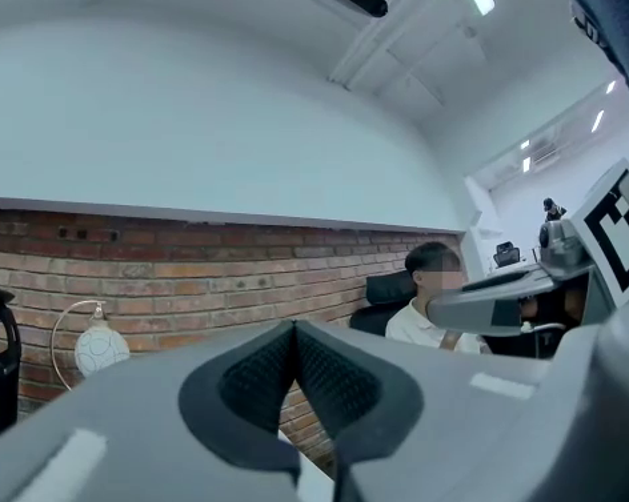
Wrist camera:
Point to a brick wall, then give the depth in inches.
x=139, y=273, 20.7 in

What distance separates the point at x=237, y=204 from the camera? Tell me briefly.
From the viewpoint of this photo, the point at x=237, y=204 is 25.5 in away.

